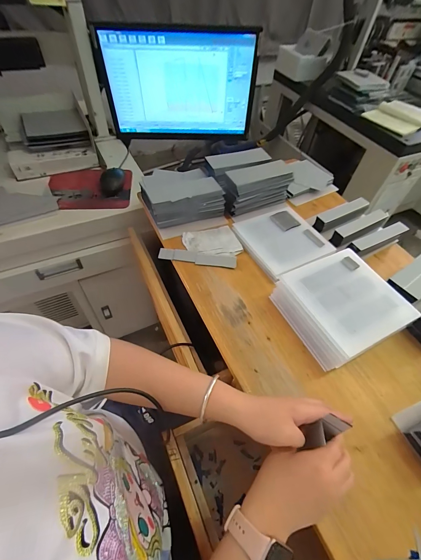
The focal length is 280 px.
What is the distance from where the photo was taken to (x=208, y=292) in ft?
1.678

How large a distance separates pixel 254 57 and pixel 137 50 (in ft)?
1.064

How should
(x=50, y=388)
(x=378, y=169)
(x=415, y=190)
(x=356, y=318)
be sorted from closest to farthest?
1. (x=50, y=388)
2. (x=356, y=318)
3. (x=378, y=169)
4. (x=415, y=190)

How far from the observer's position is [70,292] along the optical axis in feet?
2.768

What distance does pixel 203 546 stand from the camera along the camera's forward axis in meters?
0.351

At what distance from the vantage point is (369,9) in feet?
4.043

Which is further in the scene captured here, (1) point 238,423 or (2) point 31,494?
(1) point 238,423

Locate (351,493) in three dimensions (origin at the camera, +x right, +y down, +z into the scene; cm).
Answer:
(17.4, 26.4, 33.9)

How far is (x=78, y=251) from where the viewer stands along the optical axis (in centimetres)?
72.5

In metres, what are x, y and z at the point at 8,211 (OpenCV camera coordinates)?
(-0.490, -0.166, 0.669)

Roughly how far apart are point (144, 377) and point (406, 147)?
54.93 inches

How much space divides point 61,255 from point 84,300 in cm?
21.4

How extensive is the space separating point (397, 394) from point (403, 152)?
3.802 feet

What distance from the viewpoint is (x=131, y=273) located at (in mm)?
882

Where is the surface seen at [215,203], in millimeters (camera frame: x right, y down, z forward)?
(11, -170, 609)

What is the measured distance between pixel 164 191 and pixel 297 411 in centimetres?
46.9

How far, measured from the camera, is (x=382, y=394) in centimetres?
42.3

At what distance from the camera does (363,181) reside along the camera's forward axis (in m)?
1.358

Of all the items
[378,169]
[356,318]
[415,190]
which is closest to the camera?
[356,318]

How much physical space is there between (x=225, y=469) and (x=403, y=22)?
2.006 metres

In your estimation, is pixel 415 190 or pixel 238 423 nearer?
pixel 238 423

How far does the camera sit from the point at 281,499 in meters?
0.297

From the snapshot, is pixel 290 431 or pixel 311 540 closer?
pixel 290 431
